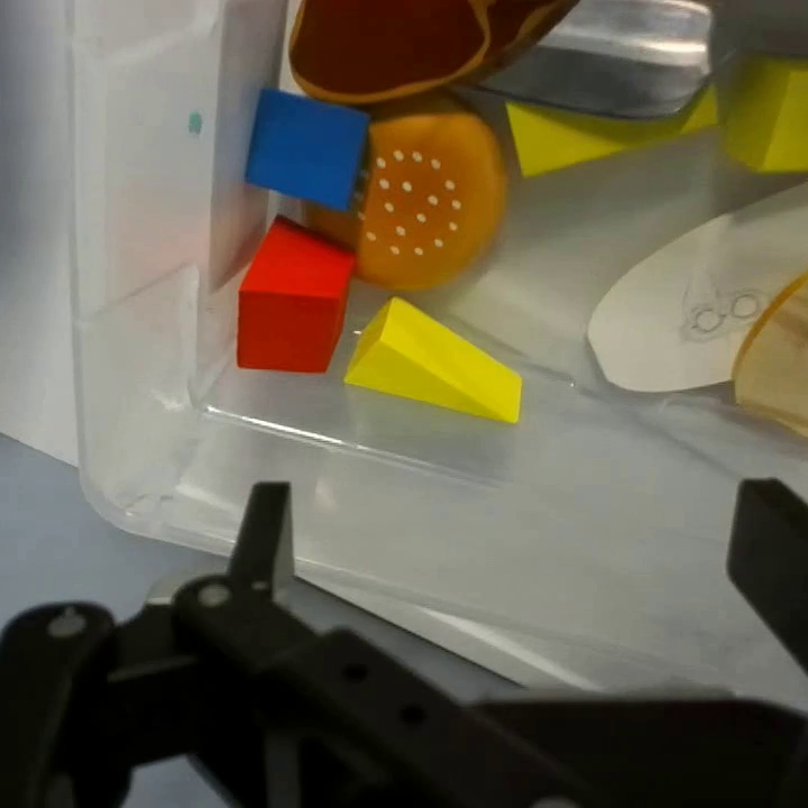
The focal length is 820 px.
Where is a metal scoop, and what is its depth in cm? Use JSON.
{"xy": [618, 57], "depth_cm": 24.8}
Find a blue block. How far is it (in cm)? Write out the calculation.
Position in the image: (310, 149)
Edge pixels: (252, 135), (361, 164)
Apparent size = sqrt((361 - 252)^2 + (164 - 135)^2) = 113 px
Real size ≈ 3.7 cm
Distance = focal length * real size / apparent size = 820 * 3.7 / 113 = 26.8 cm
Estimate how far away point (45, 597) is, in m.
0.387
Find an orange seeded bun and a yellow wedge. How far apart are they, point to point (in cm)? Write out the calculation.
Orange seeded bun: pixel (431, 209), depth ≈ 27.3 cm
Yellow wedge: pixel (431, 364), depth ≈ 29.9 cm
Offset in the image plane ≈ 5.0 cm
Depth offset = 29.9 - 27.3 = 2.6 cm
Distance = sqrt(offset in the image plane^2 + depth offset^2) = sqrt(5.0^2 + 2.6^2) = 5.6 cm
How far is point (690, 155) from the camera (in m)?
0.272
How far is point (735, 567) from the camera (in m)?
0.159
